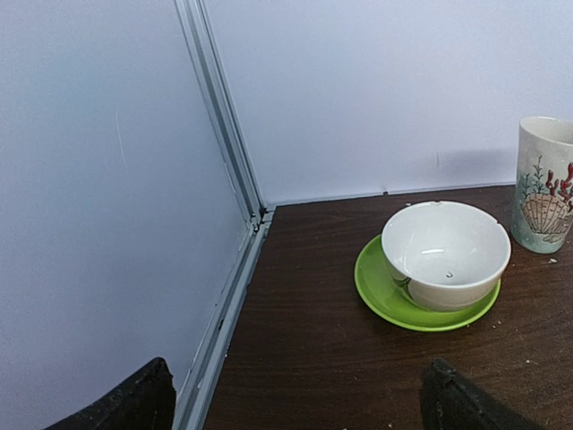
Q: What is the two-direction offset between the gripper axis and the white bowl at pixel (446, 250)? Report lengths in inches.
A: Go 6.0 inches right and 2.1 inches down.
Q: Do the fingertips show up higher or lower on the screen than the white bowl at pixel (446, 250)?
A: In the picture, the fingertips appear lower than the white bowl at pixel (446, 250).
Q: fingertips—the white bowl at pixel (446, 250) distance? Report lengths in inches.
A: Something like 9.6 inches.
